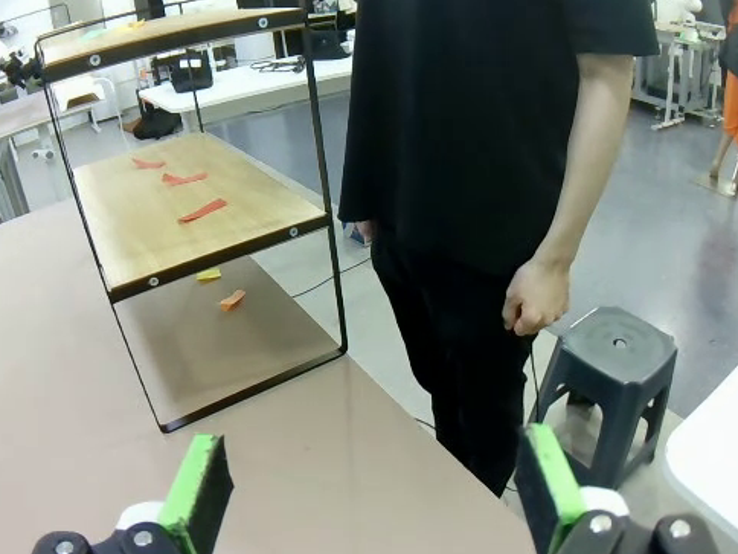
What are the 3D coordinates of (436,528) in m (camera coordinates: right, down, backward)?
(0.053, 0.190, -0.385)

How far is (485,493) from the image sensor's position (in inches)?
16.08

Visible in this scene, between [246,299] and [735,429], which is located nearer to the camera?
[735,429]

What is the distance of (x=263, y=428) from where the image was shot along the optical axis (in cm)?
48.8

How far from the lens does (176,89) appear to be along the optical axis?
1.944 metres

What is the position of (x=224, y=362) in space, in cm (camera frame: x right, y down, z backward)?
(-15.5, 9.2, -57.4)

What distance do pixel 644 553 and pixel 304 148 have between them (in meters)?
3.609

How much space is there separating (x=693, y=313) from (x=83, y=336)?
1.963 meters

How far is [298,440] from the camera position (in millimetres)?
474

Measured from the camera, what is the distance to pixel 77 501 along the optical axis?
415 mm

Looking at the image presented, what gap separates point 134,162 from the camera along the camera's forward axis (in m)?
0.686

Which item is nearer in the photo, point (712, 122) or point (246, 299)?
point (246, 299)

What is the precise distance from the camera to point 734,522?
1.110ft

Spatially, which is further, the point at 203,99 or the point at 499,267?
the point at 203,99

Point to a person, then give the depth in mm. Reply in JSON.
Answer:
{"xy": [481, 80], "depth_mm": 538}

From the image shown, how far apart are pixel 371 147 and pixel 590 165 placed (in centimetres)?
30.6

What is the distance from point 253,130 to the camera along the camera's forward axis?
4060mm

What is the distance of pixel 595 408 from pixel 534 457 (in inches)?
56.77
